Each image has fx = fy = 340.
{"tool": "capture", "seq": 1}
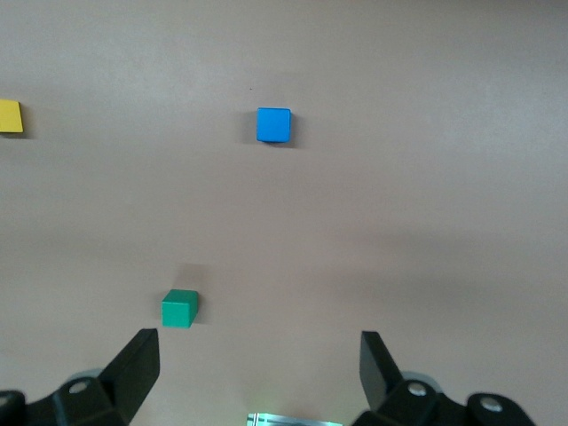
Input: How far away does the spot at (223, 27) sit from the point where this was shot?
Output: 21.1in.
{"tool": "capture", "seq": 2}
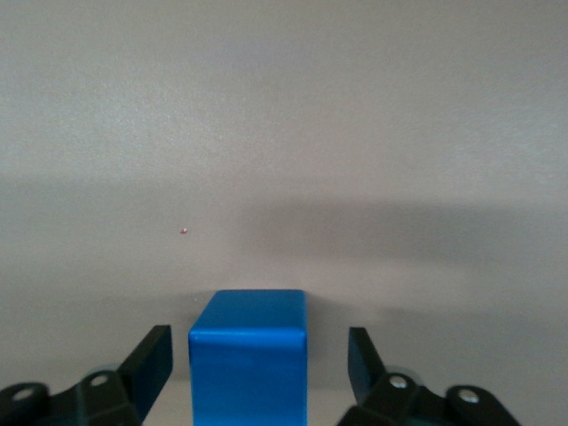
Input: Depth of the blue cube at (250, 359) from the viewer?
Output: 5.7in.
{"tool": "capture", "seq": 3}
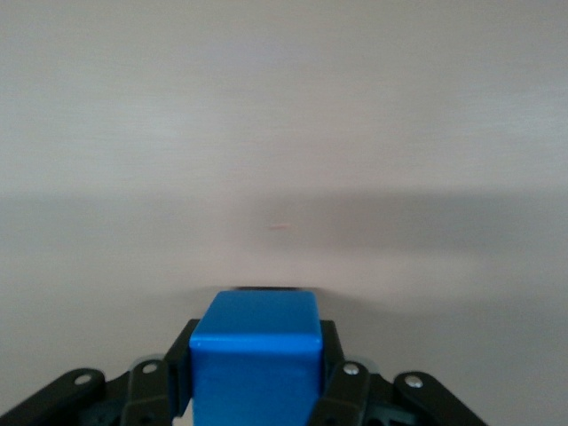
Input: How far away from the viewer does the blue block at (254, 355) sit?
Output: 5.2in.
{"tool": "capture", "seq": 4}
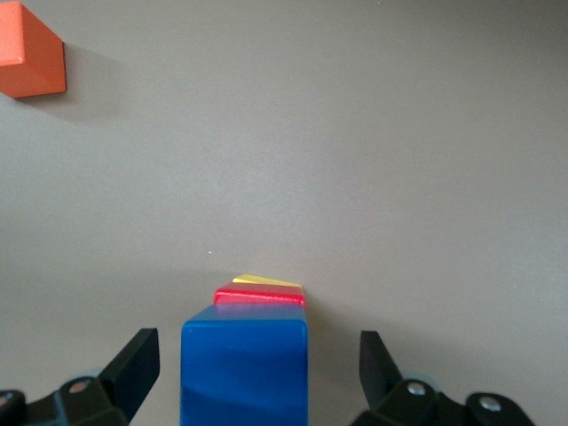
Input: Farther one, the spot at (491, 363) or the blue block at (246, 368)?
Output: The spot at (491, 363).
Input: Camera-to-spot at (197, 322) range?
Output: 5.8in.
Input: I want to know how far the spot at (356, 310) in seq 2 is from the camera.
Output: 7.6in.
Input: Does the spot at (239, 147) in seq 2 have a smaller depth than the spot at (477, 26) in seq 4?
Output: Yes.
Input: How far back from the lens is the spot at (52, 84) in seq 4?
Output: 11.4in.
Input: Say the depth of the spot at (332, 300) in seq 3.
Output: 7.5in.
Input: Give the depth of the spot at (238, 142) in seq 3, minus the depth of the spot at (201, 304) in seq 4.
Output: -3.8in.
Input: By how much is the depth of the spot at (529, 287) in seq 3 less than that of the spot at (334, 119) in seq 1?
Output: 15.1in.
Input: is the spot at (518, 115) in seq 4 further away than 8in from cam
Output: Yes.
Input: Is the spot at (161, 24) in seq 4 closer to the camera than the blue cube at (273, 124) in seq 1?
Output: Yes.
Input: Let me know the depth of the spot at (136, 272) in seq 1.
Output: 25.0in.
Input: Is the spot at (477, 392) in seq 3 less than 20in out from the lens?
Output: Yes.
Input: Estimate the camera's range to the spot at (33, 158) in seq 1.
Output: 23.2in.
